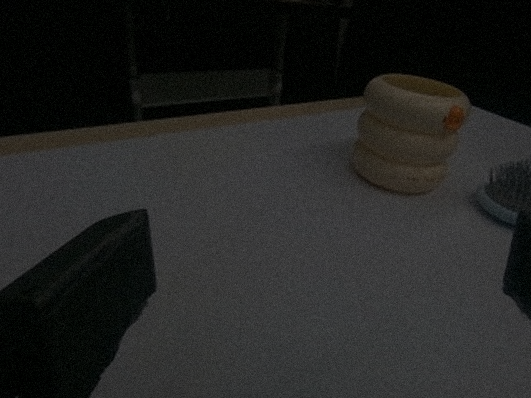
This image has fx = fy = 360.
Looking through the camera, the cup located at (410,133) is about 12.6 inches away.
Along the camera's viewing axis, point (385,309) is 8.8 inches out.
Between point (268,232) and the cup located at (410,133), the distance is 6.3 inches.
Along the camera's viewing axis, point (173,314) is 8.3 inches out.
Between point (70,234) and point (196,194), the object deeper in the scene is point (196,194).
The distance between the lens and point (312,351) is 7.7 inches.
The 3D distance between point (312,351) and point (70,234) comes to 7.2 inches.
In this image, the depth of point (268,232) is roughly 11.1 inches.
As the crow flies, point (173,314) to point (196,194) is 5.1 inches.
